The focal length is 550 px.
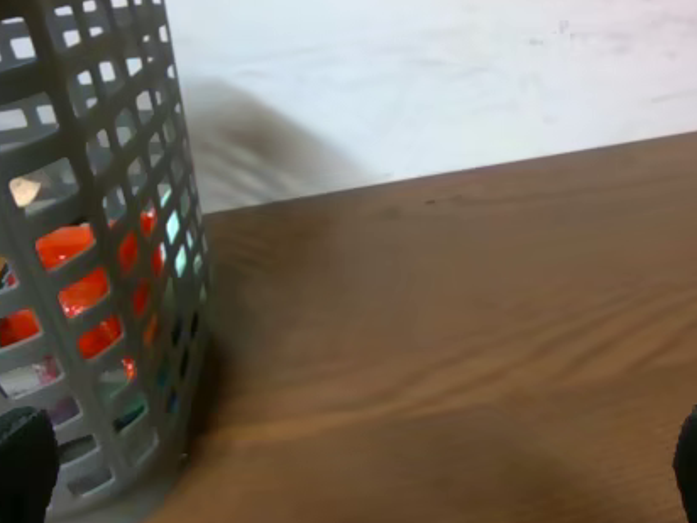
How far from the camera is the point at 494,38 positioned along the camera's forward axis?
0.562 meters

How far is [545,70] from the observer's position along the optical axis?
582mm

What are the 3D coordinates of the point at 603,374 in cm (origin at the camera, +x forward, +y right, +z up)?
(32.9, 15.6, -6.9)

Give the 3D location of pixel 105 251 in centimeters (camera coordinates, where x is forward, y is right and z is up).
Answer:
(22.9, -9.9, 0.4)

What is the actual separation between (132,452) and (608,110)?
1.937ft

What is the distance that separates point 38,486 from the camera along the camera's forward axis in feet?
0.305

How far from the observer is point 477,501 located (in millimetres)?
271

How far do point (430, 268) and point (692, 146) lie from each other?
0.370m

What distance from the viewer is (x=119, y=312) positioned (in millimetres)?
242

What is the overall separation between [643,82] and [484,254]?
12.59 inches

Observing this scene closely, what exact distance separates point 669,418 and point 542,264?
17.0 cm

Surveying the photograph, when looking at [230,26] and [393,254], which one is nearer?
[393,254]

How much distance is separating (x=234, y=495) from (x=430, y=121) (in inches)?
17.25

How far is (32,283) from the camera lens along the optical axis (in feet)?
0.658

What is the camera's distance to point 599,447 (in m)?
0.286

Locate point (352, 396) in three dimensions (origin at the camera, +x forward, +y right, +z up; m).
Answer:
(0.348, 0.003, -0.085)

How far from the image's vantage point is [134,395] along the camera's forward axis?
0.262 m

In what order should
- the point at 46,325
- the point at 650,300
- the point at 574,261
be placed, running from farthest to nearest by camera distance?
the point at 574,261 → the point at 650,300 → the point at 46,325

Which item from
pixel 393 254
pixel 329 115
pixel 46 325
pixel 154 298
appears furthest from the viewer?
pixel 329 115

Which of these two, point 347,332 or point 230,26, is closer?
point 347,332

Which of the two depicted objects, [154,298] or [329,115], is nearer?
[154,298]

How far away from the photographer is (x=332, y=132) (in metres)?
0.597

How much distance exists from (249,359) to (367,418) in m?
0.108
